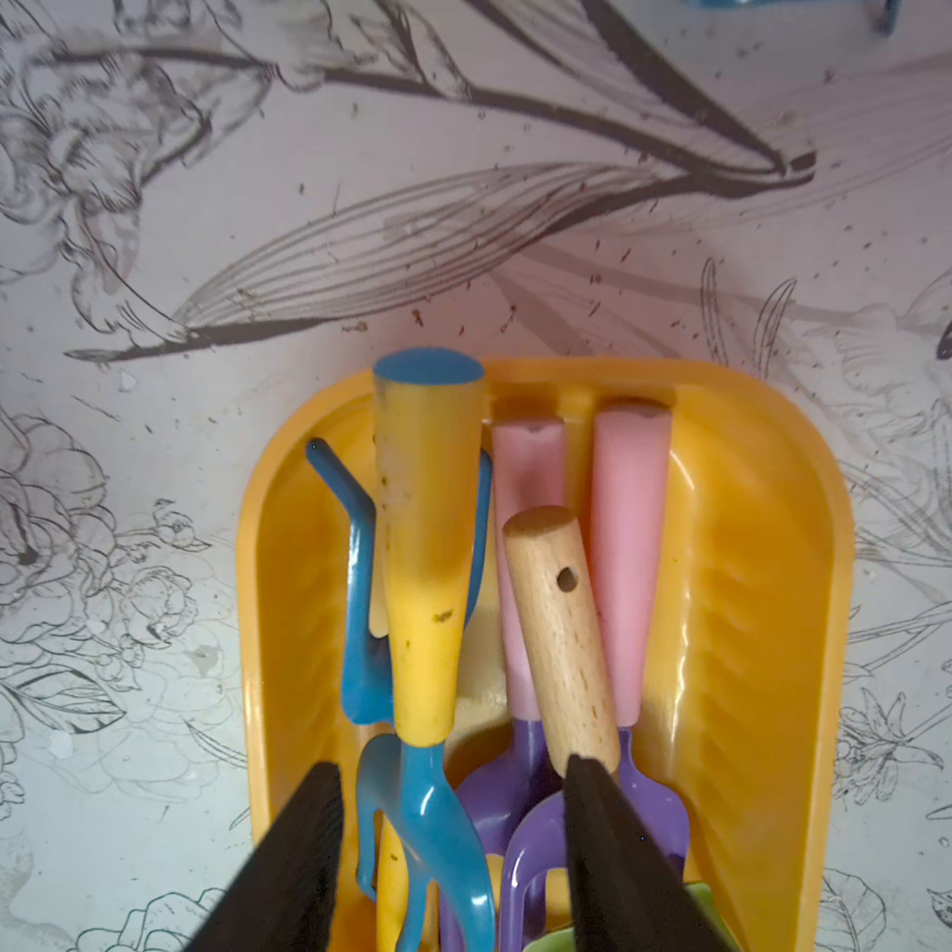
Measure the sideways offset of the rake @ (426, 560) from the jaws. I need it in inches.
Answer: 0.3 in to the left
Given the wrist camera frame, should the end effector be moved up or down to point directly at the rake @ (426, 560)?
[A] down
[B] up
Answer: B
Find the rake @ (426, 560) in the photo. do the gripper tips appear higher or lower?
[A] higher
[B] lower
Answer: B
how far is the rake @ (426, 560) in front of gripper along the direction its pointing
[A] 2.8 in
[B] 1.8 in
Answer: B
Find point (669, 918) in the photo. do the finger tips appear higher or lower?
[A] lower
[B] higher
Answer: B
